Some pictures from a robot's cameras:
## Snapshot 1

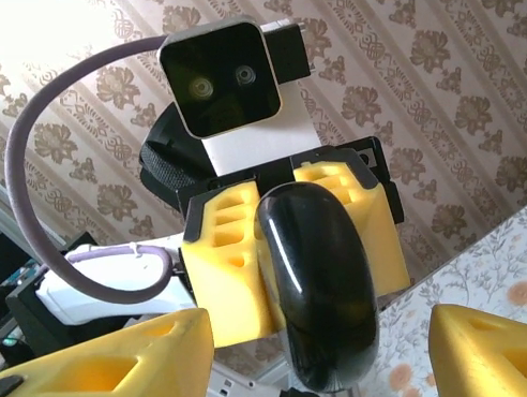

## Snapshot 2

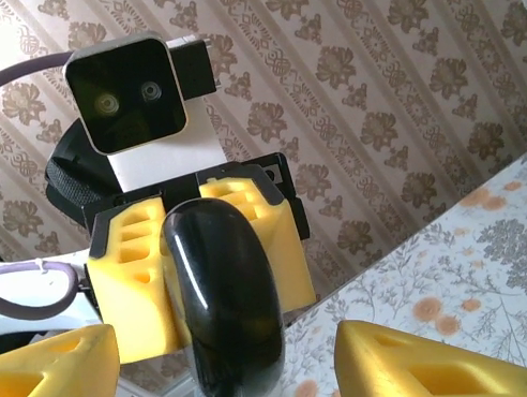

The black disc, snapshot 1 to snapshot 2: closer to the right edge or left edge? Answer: left edge
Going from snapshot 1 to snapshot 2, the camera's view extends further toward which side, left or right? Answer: right
